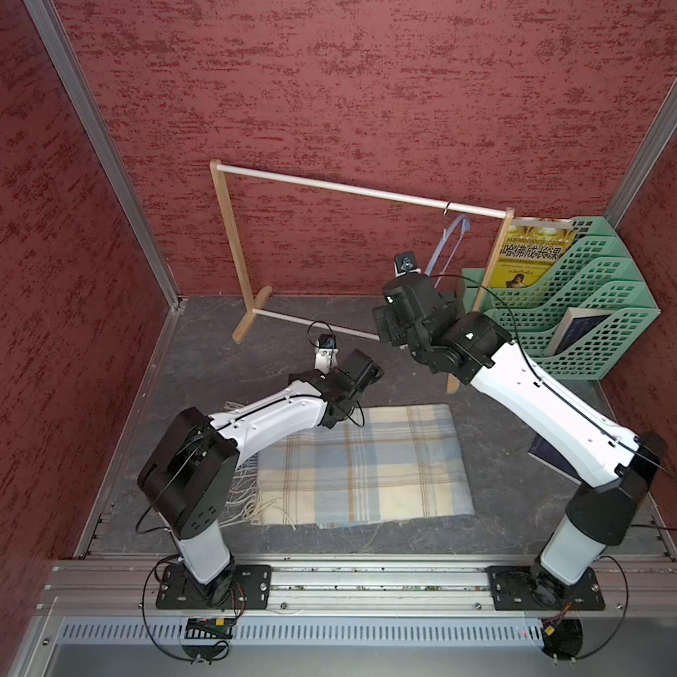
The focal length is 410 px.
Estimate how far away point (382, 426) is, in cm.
94.9
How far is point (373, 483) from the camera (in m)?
0.86
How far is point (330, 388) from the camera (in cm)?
64.0
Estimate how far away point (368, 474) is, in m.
0.88
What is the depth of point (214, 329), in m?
1.16
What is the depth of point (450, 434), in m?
0.94
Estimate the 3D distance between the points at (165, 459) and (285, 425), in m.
0.15
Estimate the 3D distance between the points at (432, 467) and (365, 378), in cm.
31.4
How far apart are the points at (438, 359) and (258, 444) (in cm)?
25.4
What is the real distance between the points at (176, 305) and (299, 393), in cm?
82.0
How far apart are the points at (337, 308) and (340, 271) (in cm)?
11.2
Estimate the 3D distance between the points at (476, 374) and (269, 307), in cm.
82.7
